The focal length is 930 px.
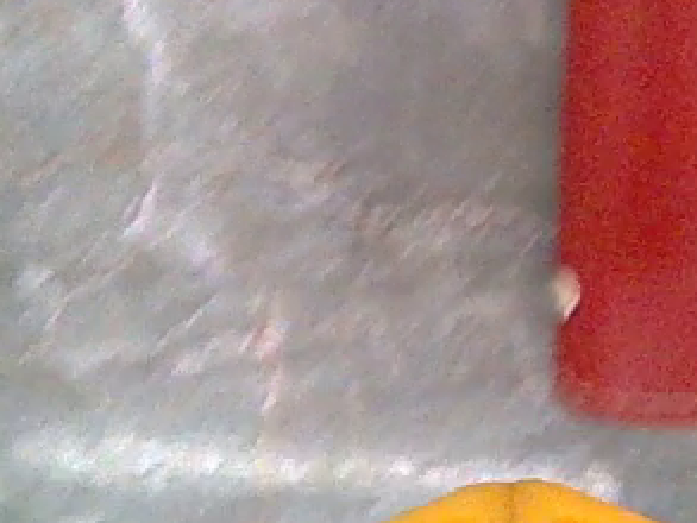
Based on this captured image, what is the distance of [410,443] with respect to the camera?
0.148 metres

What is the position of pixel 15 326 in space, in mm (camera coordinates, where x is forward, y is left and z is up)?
(150, 49, -9)

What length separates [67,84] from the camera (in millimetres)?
135

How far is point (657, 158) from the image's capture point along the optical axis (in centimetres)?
10.9

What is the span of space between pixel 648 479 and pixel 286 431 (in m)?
0.057

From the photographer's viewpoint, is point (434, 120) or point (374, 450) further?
point (374, 450)

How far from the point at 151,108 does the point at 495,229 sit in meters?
0.051

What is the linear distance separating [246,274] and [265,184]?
0.56 inches

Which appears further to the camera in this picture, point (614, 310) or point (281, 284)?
point (281, 284)

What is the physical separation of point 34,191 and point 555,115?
0.075 metres

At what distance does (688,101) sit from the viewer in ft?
0.348

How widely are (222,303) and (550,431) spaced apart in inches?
2.10

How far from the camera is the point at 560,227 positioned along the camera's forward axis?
0.123 m

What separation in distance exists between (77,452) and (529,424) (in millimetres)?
70

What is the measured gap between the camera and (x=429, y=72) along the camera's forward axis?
0.415 ft

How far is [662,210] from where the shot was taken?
0.365ft

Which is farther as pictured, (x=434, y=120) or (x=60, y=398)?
(x=60, y=398)

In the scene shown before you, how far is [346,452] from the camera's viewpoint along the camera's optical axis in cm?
15.0

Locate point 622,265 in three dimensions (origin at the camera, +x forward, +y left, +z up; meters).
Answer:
(0.115, -0.035, -0.001)

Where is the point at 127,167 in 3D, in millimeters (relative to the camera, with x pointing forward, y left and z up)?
(138, 31, 14)

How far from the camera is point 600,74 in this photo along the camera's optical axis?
0.357ft
